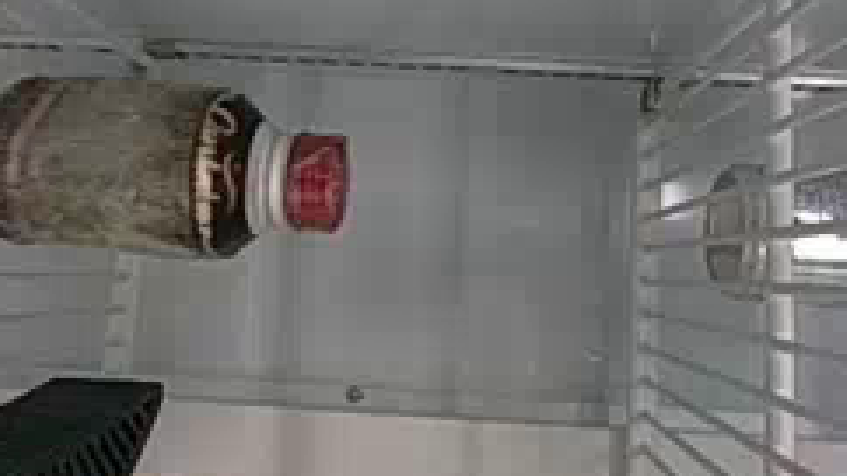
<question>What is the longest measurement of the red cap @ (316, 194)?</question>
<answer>33 mm</answer>
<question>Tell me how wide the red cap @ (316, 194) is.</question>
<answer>22 mm</answer>
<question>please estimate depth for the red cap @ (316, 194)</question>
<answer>277 mm</answer>
